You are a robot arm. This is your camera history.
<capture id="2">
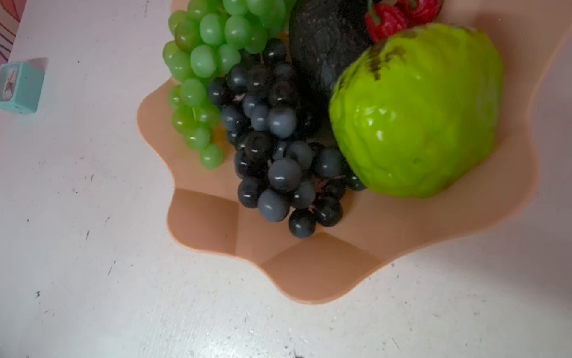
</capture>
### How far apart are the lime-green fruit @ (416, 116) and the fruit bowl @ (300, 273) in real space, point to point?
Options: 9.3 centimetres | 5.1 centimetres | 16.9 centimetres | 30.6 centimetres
9.3 centimetres

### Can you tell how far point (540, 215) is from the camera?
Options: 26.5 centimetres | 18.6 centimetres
18.6 centimetres

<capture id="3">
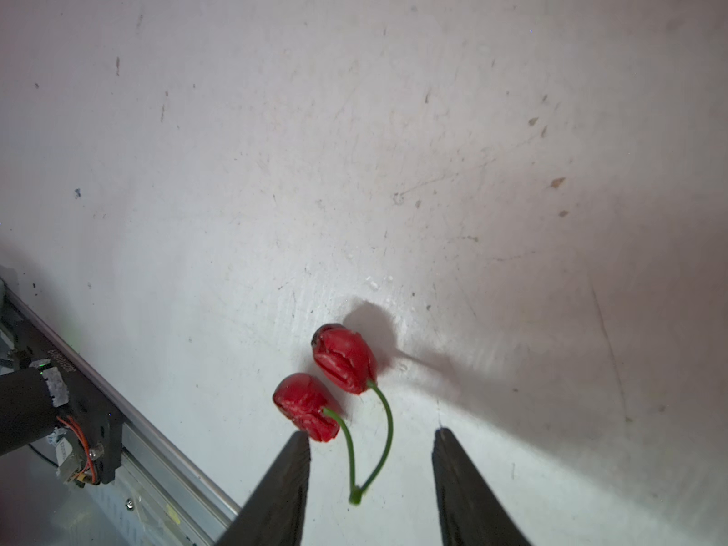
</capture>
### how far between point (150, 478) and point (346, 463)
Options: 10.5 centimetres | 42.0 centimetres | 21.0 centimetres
21.0 centimetres

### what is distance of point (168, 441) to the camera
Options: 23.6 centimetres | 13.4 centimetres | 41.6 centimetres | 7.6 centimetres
23.6 centimetres

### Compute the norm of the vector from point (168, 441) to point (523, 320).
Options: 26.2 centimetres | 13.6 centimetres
26.2 centimetres

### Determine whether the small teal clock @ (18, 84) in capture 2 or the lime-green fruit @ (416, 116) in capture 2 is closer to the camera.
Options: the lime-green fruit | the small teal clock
the lime-green fruit

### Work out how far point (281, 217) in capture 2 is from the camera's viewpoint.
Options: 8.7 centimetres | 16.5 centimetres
16.5 centimetres

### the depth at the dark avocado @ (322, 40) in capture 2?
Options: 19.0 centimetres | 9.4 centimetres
19.0 centimetres

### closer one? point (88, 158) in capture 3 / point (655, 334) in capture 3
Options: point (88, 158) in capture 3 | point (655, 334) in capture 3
point (655, 334) in capture 3

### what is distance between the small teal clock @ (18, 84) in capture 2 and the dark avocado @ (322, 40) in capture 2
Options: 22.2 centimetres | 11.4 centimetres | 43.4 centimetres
43.4 centimetres

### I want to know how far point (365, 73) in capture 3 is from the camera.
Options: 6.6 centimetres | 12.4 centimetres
12.4 centimetres

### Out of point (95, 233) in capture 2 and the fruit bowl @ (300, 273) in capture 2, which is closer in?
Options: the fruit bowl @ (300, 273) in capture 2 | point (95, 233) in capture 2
the fruit bowl @ (300, 273) in capture 2

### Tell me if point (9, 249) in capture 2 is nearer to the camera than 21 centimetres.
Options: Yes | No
No

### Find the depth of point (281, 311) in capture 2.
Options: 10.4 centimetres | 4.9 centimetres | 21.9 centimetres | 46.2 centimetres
21.9 centimetres

